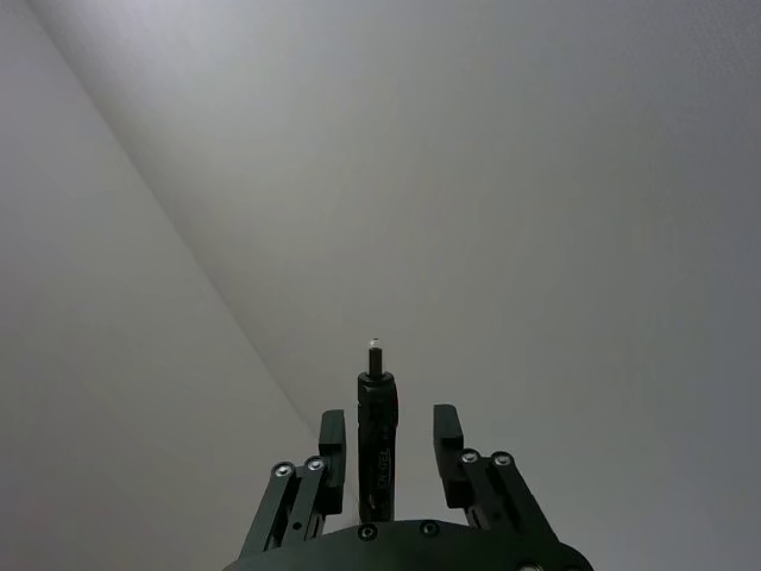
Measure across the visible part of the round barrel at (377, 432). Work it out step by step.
Physical size: about 1.2 cm
Edge pixels: (358, 432), (396, 432)
Size in pixels = 396 - 358 = 38 px
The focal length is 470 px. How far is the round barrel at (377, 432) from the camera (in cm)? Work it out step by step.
Distance from the camera = focal length * physical size / size in pixels = 470 * 1.2 / 38 = 14.8 cm
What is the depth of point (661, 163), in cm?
29.5
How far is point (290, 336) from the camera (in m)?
0.690
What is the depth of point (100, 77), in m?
0.664
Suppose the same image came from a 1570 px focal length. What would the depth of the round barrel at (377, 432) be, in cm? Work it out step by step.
Distance from the camera = focal length * physical size / size in pixels = 1570 * 1.2 / 38 = 49.6 cm
